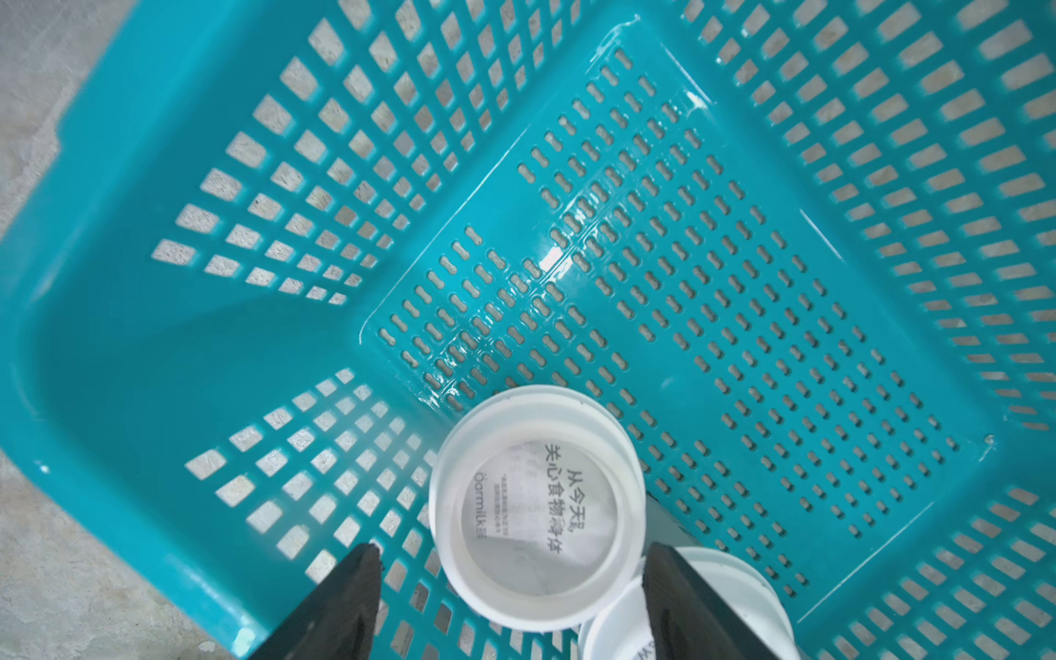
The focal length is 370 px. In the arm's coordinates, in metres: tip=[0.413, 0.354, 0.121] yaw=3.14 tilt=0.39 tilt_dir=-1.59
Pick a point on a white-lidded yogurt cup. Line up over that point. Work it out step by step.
White-lidded yogurt cup: pixel (538, 509)
Where the gripper would land: (514, 514)
Offset right in the image ≈ 0.007 m
Offset up in the image ≈ 0.002 m
Image right, in the arm's axes = (cos(yaw), sin(yaw)) = (cos(3.14), sin(3.14)) = (-1.000, 0.002)
Image up, in the arm's axes = (-sin(yaw), cos(yaw)) = (-0.002, -1.000)
Move = offset right × image right + offset up × image up = 0.007 × (-1.000, 0.002) + 0.002 × (-0.002, -1.000) = (-0.007, -0.002) m
New position = tip + move = (0.413, 0.354) + (-0.007, -0.002) = (0.406, 0.352) m
Length of the move = √((-0.007)² + (-0.002)²) = 0.007 m
Lined up to begin with (within 0.02 m)? 0.007 < 0.02, so yes
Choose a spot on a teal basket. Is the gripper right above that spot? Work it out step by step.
Teal basket: pixel (142, 341)
Where the gripper would land: (514, 514)
Offset right in the image ≈ -0.102 m
Offset up in the image ≈ 0.052 m
Image right, in the arm's axes = (cos(yaw), sin(yaw)) = (cos(3.14), sin(3.14)) = (-1.000, 0.002)
Image up, in the arm's axes = (-sin(yaw), cos(yaw)) = (-0.002, -1.000)
Move = offset right × image right + offset up × image up = -0.102 × (-1.000, 0.002) + 0.052 × (-0.002, -1.000) = (0.102, -0.052) m
New position = tip + move = (0.413, 0.354) + (0.102, -0.052) = (0.515, 0.302) m
Length of the move = √(0.102² + (-0.052)²) = 0.114 m
Lined up (within 0.02 m)? 0.114 ≥ 0.02, so no
